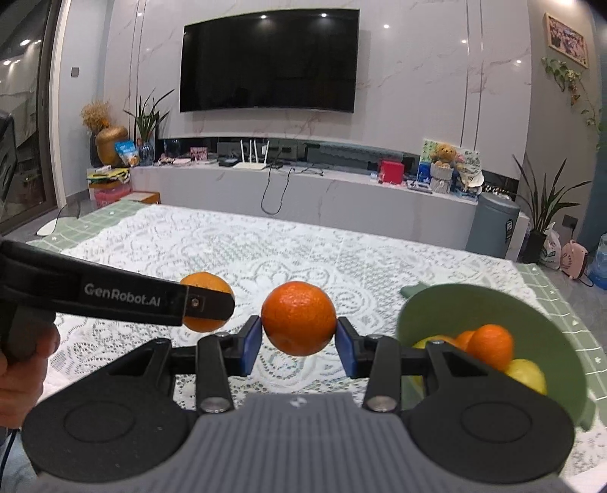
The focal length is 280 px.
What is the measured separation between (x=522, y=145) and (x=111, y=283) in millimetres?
2147

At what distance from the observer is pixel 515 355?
230 millimetres

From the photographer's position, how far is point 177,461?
36 millimetres

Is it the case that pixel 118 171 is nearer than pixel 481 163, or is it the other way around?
pixel 481 163

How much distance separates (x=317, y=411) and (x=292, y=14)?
1978 millimetres

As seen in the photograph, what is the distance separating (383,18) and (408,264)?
5.680 ft

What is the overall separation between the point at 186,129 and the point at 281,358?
2125mm

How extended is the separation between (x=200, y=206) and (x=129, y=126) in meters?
1.155

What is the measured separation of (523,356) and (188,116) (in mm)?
2279

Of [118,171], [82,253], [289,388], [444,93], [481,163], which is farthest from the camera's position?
[118,171]

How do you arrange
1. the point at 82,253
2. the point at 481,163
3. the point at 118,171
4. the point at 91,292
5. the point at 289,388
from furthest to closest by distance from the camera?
the point at 118,171 → the point at 481,163 → the point at 82,253 → the point at 289,388 → the point at 91,292

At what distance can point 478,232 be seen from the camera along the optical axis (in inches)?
51.30

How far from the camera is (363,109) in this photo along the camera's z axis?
5.184ft

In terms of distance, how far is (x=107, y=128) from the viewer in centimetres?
183.5

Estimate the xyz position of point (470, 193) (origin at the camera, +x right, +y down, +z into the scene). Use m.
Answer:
(1.056, -0.384, 1.502)

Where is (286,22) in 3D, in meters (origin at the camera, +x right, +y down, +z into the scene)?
(-0.080, -1.457, 1.334)

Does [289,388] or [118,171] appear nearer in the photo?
[289,388]

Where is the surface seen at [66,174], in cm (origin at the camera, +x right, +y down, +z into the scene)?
(-221.6, -77.0, 195.3)

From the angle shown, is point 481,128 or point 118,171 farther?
point 118,171

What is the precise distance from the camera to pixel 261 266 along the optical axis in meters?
0.441

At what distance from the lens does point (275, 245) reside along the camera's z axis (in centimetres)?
51.5

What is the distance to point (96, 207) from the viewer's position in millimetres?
1829

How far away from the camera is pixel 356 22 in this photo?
1245 mm
